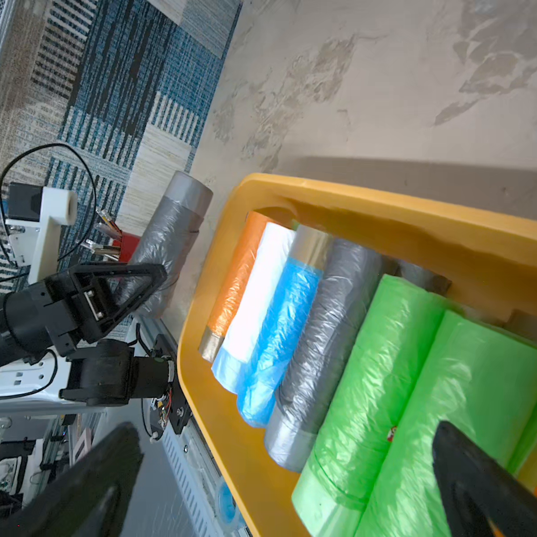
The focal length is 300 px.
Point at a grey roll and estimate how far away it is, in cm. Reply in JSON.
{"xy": [171, 232], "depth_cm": 31.3}
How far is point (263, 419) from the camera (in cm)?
23.5
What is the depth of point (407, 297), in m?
0.165
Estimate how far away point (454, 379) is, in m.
0.136
